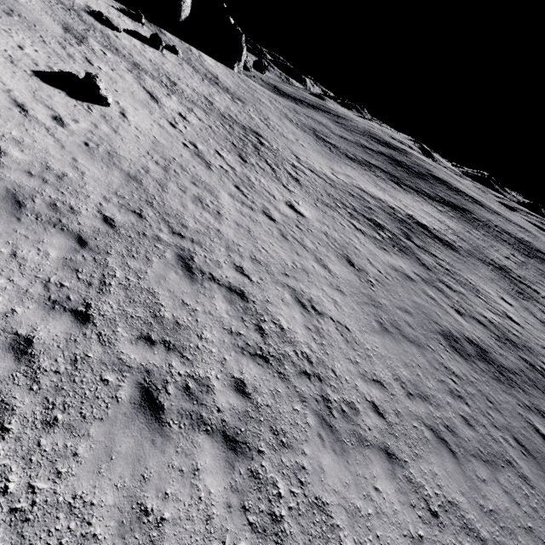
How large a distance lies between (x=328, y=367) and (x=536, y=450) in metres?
8.62

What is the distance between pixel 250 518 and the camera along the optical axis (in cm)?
463

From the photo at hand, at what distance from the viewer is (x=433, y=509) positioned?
20.9 feet

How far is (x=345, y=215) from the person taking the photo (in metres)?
20.2

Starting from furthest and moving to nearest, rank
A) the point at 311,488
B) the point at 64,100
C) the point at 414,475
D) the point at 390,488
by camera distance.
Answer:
the point at 64,100 → the point at 414,475 → the point at 390,488 → the point at 311,488

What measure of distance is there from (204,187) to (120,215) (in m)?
4.92

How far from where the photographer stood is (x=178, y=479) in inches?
178

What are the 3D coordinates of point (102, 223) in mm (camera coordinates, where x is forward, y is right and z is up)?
(7555, -4710, 1357)

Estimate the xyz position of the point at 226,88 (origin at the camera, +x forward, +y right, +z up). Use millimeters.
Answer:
(35688, -5967, 24145)

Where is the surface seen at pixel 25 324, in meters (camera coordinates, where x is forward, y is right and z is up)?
(4.92, -4.46, -0.93)

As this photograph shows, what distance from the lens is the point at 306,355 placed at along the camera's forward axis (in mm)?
7953

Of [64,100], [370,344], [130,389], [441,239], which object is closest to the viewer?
[130,389]

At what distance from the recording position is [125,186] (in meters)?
9.27

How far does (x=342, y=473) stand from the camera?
5953 mm

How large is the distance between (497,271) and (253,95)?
1557 inches

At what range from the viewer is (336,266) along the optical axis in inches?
525

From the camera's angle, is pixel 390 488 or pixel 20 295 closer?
pixel 20 295

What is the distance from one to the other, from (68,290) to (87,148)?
6.49 m

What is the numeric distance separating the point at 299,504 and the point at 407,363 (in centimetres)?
683

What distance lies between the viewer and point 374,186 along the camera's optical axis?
3353 centimetres

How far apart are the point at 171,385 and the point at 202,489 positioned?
73.0 inches

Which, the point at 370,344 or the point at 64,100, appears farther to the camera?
the point at 64,100
